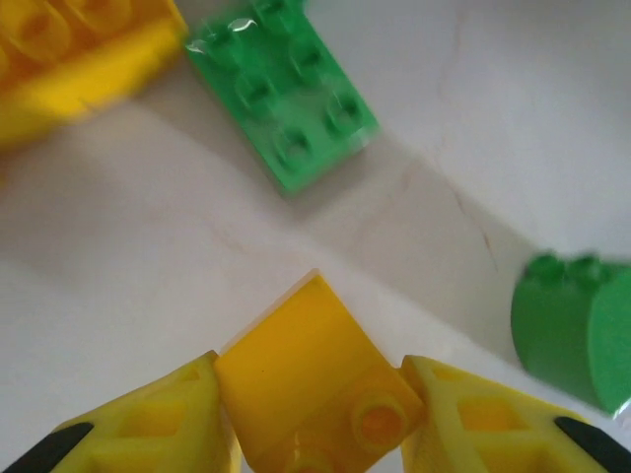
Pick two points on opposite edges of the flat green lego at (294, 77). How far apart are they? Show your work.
Physical size ≈ 3.1 cm
Opposite edges: (234, 119), (330, 53)
Size in pixels = √((330 - 234)² + (119 - 53)²) = 116 px
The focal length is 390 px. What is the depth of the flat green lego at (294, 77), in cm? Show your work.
Distance from the camera = focal length · physical size / size in pixels = 390 · 3.1 / 116 = 10.4 cm
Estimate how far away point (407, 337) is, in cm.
12.5
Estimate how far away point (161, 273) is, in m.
0.115
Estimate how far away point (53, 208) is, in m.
0.111
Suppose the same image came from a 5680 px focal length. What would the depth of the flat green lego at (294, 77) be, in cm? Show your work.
Distance from the camera = focal length · physical size / size in pixels = 5680 · 3.1 / 116 = 151.8 cm
